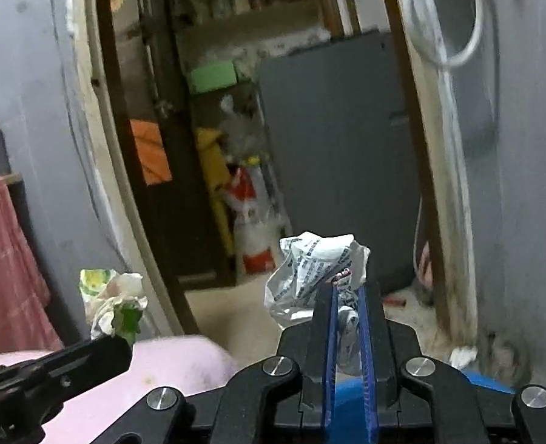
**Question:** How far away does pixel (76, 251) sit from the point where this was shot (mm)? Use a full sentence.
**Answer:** From the lens, pixel (76, 251) is about 770 mm away.

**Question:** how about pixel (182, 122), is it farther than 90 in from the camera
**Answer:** No

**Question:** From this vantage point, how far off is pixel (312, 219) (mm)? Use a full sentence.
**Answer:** From the viewpoint of this photo, pixel (312, 219) is 1132 mm away.

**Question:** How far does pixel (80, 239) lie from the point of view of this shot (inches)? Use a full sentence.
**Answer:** From the viewpoint of this photo, pixel (80, 239) is 30.1 in away.

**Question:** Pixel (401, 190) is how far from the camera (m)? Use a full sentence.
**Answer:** In camera coordinates, pixel (401, 190) has a depth of 1.118 m.

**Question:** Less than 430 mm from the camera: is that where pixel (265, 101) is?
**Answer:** No

